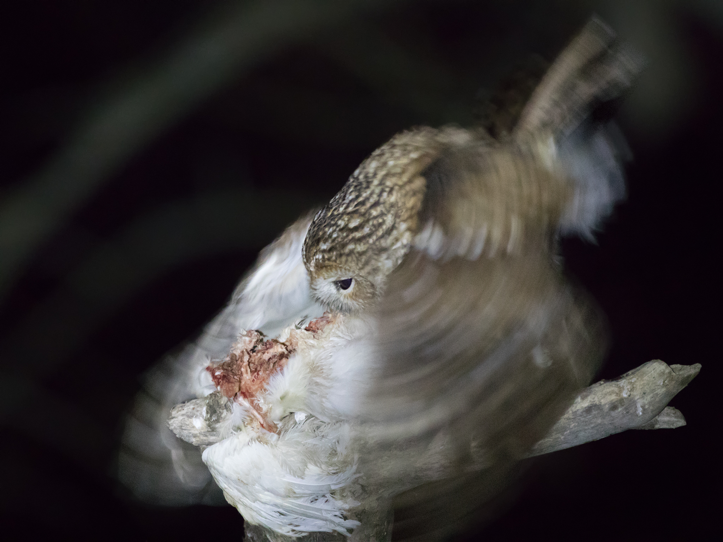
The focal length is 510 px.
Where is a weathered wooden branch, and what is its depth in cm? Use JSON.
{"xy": [622, 407], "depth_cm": 26.5}
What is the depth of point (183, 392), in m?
0.330
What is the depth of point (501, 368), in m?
0.256
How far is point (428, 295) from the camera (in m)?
0.253
